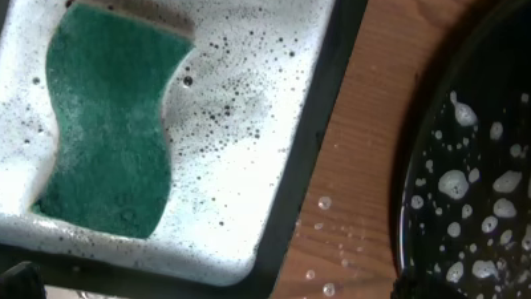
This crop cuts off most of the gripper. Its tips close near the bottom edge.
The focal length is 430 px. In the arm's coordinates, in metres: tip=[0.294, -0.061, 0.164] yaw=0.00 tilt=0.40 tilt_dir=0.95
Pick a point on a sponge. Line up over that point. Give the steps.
Sponge: at (110, 128)
Going straight down, the gripper lands at: (154, 165)
Offset right in the image ≈ -0.022 m
Offset up in the image ≈ 0.020 m
Image right, in the arm's axes = (cos(yaw), sin(yaw)) = (cos(0.00), sin(0.00)) = (1.000, 0.000)
Image up, in the arm's axes = (-sin(yaw), cos(yaw)) = (0.000, 1.000)
Move = offset right × image right + offset up × image up = -0.022 × (1.000, 0.000) + 0.020 × (0.000, 1.000) = (-0.022, 0.020) m
Goal = tip + move = (0.294, -0.061) + (-0.022, 0.020) = (0.272, -0.041) m
Distance to move = √((-0.022)² + 0.020²) = 0.030 m
Lined up before moving (within 0.02 m)? 0.030 ≥ 0.02, so no
